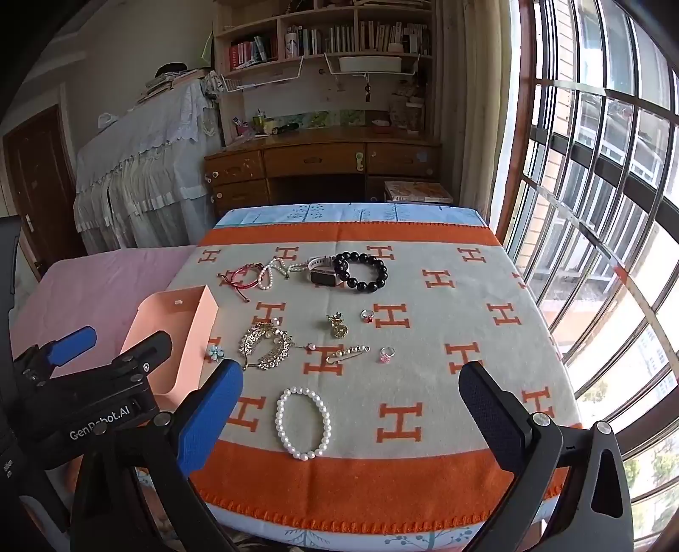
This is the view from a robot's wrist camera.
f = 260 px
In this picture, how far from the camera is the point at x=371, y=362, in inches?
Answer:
11.6in
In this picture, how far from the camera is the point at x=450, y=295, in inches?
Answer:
14.6in
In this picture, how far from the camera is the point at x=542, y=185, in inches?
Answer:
25.4in
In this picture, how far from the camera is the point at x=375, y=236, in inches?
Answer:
19.5in
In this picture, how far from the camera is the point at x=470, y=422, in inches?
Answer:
9.1in
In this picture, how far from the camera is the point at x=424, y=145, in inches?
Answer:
39.5in
